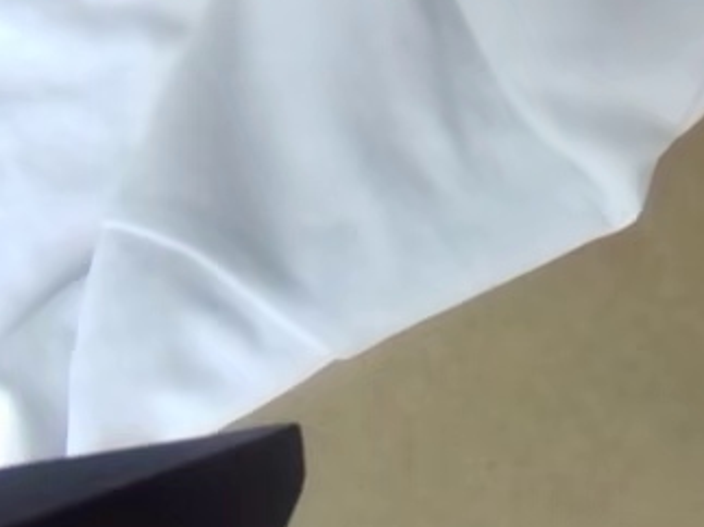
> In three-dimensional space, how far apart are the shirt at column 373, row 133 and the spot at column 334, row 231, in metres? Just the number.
0.030
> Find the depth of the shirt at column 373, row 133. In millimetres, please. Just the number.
215
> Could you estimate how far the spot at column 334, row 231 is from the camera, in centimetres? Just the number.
21.2
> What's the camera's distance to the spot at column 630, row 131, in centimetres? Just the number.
20.7
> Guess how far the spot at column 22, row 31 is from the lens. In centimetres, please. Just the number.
22.1
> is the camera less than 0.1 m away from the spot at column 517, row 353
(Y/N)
N.
